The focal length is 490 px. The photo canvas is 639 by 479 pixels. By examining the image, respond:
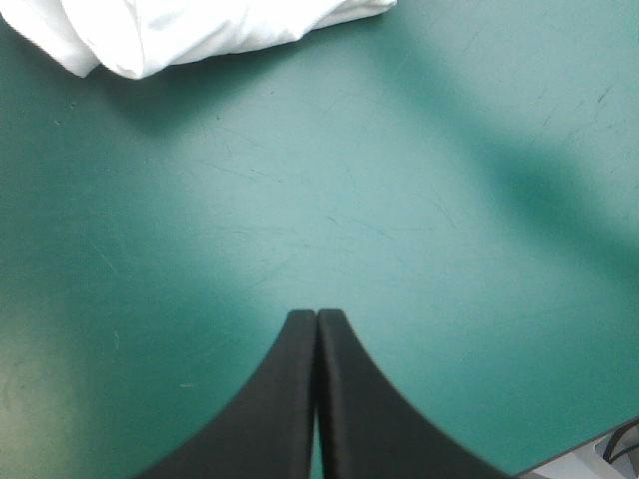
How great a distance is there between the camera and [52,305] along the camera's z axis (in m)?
0.29

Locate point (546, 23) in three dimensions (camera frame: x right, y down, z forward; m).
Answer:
(0.175, -0.145, 0.378)

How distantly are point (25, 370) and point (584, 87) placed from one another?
0.42 m

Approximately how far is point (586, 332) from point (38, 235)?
361 millimetres

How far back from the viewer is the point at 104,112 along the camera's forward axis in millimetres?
309

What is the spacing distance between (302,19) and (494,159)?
16.5cm

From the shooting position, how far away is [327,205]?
0.33 m

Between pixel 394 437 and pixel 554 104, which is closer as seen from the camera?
pixel 394 437

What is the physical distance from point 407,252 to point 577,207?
134mm

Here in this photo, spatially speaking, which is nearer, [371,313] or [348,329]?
[348,329]

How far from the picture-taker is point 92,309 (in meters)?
0.29

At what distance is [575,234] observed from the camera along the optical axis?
0.35 m

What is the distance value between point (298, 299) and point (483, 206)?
0.14m

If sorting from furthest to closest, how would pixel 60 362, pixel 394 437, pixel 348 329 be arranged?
pixel 60 362, pixel 348 329, pixel 394 437

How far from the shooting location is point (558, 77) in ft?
1.22

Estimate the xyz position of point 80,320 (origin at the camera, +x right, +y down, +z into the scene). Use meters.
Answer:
(-0.136, 0.061, 0.288)

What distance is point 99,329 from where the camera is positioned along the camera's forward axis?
0.949ft

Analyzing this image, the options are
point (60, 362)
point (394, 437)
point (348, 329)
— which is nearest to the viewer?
point (394, 437)

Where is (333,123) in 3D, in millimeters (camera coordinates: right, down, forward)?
(13, -62, 336)

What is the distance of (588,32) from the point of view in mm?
384

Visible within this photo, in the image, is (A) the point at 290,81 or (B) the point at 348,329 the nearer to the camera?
(B) the point at 348,329

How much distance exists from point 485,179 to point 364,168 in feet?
0.29

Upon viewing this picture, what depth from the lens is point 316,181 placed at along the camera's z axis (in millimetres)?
327
